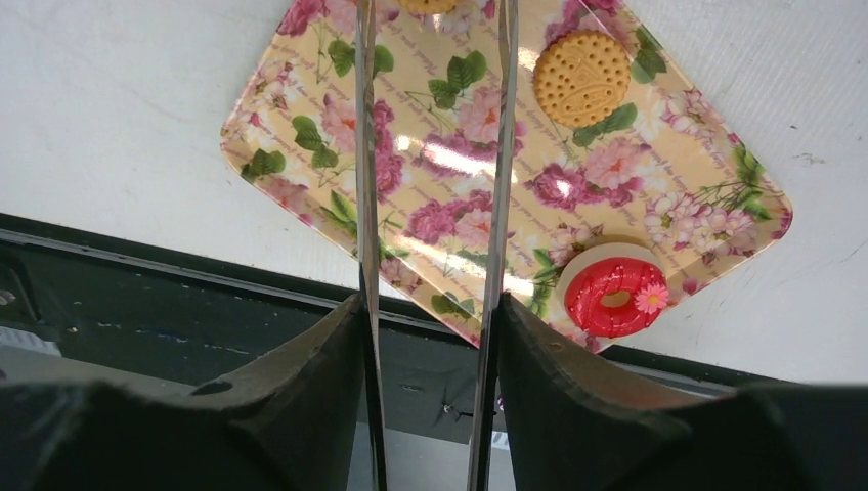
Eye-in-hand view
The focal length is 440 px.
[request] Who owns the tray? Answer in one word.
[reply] Unknown
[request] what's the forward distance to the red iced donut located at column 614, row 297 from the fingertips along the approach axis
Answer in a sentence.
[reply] Measured along the approach axis, the fingertips are short of the red iced donut located at column 614, row 297 by 78mm.
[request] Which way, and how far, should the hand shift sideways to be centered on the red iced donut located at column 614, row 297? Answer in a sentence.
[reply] To be in line with the red iced donut located at column 614, row 297, the fingertips should slide 119mm to the right.
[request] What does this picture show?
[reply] A gripper with two thin metal fingers is held over a flower-patterned tray with round biscuits and a toy-like donut on it, all on a pale surface.
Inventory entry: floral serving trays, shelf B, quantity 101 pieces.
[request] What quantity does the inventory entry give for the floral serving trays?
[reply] The entry gives a quantity of 101 pieces.
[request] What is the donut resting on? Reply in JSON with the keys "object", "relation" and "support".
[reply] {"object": "donut", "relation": "on", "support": "floral tray"}
